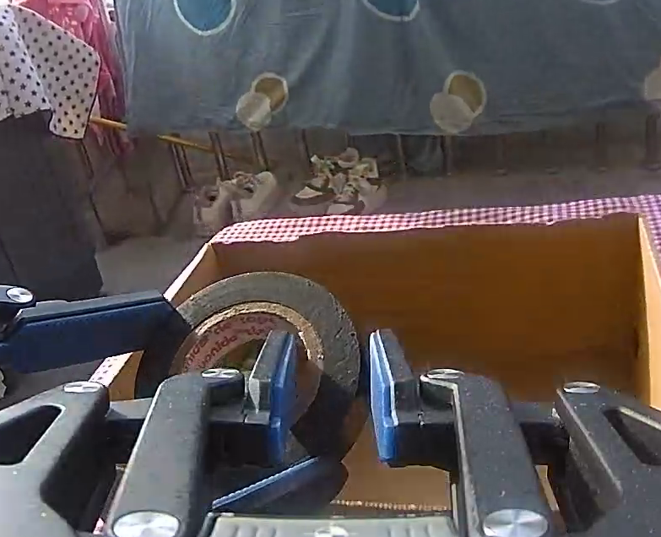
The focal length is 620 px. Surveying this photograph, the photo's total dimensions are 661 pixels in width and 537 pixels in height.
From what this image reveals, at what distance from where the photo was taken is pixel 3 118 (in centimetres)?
110.7

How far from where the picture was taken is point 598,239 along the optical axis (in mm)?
355

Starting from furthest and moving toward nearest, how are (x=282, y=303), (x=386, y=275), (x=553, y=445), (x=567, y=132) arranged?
1. (x=567, y=132)
2. (x=386, y=275)
3. (x=282, y=303)
4. (x=553, y=445)

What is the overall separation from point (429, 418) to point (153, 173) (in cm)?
191.0

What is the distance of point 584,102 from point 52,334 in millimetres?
1511

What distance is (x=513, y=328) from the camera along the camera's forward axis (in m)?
0.405

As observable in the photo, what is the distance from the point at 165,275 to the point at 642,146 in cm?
127.1

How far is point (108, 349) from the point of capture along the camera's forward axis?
16.0 cm

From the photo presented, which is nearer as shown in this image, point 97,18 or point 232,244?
point 232,244

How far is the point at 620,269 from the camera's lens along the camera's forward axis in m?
0.362

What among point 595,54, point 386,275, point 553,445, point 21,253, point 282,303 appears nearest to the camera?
point 553,445

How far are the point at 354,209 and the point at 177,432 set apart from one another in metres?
1.459

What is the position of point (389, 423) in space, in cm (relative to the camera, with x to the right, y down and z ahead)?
(0.9, 2.5, 9.9)

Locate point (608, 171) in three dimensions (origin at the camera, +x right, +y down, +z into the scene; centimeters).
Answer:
(72.5, -23.8, 152.3)

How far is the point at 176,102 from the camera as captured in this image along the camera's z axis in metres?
1.740

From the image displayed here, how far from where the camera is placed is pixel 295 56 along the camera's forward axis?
1580mm

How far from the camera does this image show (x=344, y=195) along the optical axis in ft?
5.111

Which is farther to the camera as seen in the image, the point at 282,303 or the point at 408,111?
the point at 408,111

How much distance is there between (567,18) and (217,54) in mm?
924

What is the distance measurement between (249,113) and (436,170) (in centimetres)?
53.8

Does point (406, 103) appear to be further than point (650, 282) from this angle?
Yes

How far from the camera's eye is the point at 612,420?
0.085 metres

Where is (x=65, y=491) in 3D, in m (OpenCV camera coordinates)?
(-0.033, 0.029, 0.072)
